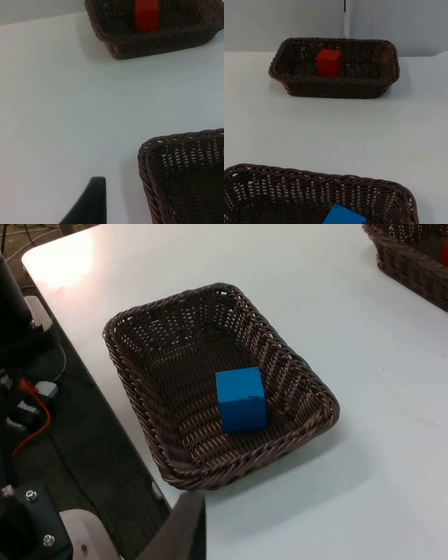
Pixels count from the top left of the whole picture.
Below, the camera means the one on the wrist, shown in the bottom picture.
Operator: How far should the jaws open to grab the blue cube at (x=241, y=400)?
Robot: 0.049 metres
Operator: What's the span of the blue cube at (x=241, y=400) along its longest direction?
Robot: 0.069 metres
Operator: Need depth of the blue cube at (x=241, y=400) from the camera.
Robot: 0.448 metres
